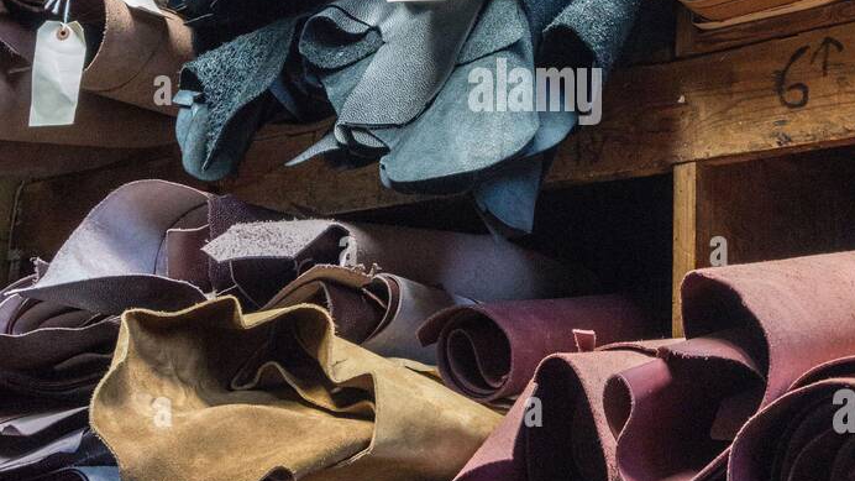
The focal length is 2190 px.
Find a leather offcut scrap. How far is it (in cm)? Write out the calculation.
Position in the image: (276, 409)
Opposite edges: (100, 386), (481, 440)
Apparent size = sqrt((481 - 100)^2 + (440 - 386)^2) = 385 px
Actual size ≈ 23.4 cm
Depth = focal length * actual size / apparent size = 2190 * 23.4 / 385 = 133.1 cm
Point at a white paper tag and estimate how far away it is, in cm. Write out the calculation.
Position in the image: (56, 73)
Opposite edges: (48, 124), (64, 25)
Apparent size = sqrt((64 - 48)^2 + (124 - 25)^2) = 100 px
Actual size ≈ 7.8 cm
Depth = focal length * actual size / apparent size = 2190 * 7.8 / 100 = 170.8 cm
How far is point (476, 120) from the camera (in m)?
1.46
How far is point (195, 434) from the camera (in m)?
1.27
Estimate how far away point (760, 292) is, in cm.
124.0
